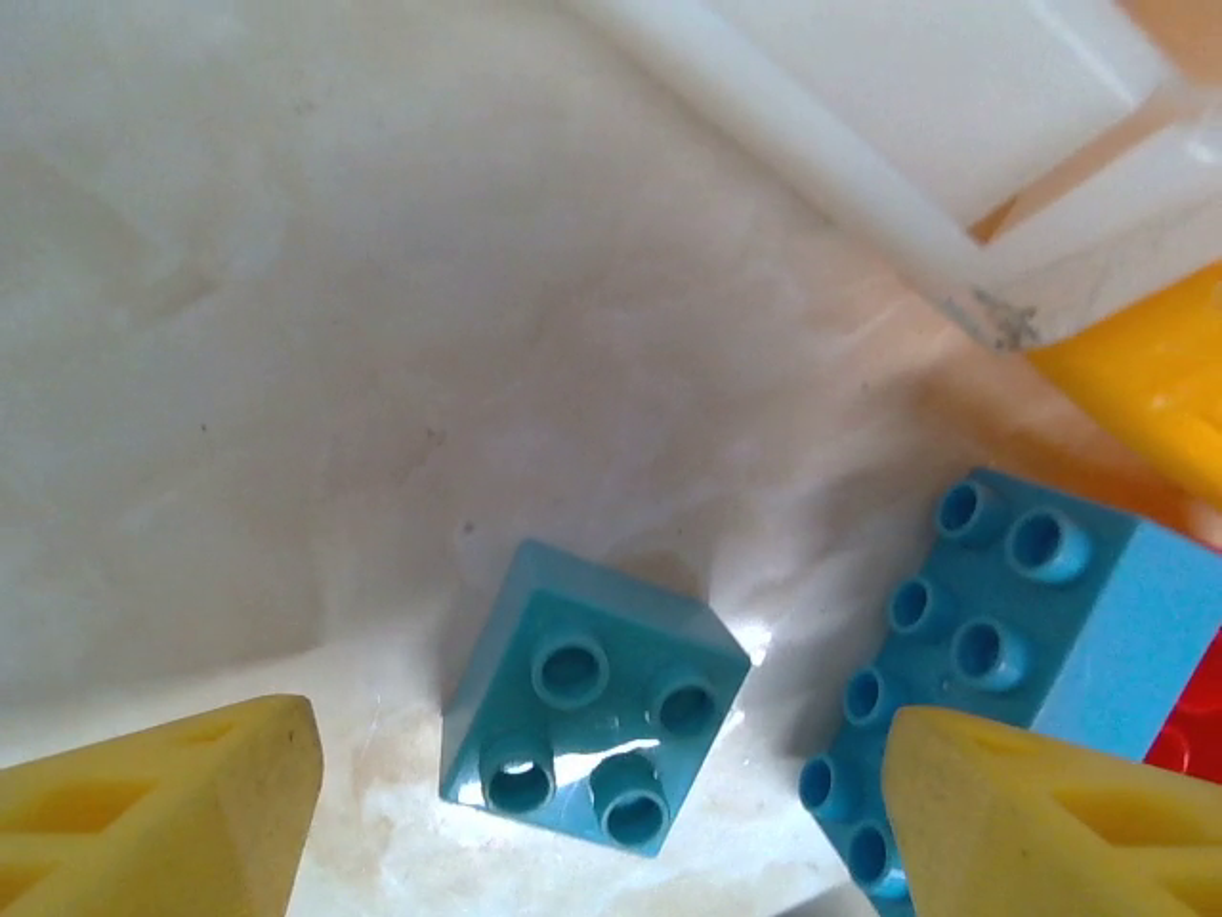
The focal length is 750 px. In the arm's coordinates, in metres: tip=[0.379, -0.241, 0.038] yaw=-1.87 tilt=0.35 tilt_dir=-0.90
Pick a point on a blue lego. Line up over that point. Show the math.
Blue lego: pixel (592, 702)
Where the gripper would land: (600, 728)
Offset right in the image ~ -0.001 m
Offset up in the image ~ 0.004 m
Image right, in the arm's axes = (cos(yaw), sin(yaw)) = (cos(-1.87), sin(-1.87)) = (-0.295, -0.956)
Image up, in the arm's axes = (-sin(yaw), cos(yaw)) = (0.956, -0.295)
Move = offset right * image right + offset up * image up = -0.001 * (-0.295, -0.956) + 0.004 * (0.956, -0.295) = (0.004, 0.000) m
Goal = tip + move = (0.379, -0.241) + (0.004, 0.000) = (0.383, -0.241) m
Length of the move = sqrt(0.004**2 + 0.000**2) = 0.004 m
Lined up before moving (within 0.02 m)? 0.004 < 0.02, so yes
